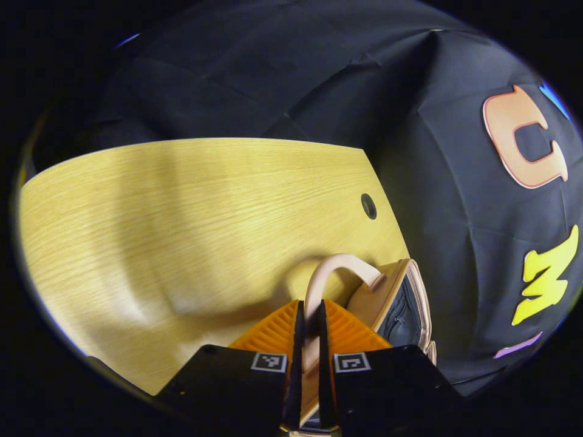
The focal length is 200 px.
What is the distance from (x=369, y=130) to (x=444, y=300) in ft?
1.76

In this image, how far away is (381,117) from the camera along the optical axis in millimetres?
336

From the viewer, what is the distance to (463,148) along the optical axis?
242 mm

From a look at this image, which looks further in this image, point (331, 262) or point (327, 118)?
point (327, 118)

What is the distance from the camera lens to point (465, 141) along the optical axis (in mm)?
232

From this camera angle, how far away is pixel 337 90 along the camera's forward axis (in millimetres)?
332

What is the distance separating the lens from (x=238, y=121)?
40.1 centimetres

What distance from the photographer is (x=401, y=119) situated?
0.31 meters

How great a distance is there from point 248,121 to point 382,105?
0.31 metres

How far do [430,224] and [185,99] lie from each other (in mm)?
648

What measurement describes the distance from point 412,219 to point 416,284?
21.9 cm

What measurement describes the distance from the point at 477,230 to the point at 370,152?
320 mm

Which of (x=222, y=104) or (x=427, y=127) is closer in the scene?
(x=427, y=127)

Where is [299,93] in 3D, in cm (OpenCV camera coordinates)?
(0.7, -31.5, 34.1)

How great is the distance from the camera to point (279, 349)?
0.244 ft

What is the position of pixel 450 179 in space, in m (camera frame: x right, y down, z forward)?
(0.320, -0.092, 0.284)

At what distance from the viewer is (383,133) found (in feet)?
1.15

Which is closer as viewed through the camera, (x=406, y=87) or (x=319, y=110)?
(x=406, y=87)

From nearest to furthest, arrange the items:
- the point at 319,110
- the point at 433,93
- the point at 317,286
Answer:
the point at 317,286
the point at 433,93
the point at 319,110

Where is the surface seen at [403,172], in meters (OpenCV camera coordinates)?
(0.237, -0.114, 0.352)

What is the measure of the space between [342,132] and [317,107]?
3.73 inches

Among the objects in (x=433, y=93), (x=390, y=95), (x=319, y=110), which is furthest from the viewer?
(x=319, y=110)

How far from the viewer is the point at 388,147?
0.35m
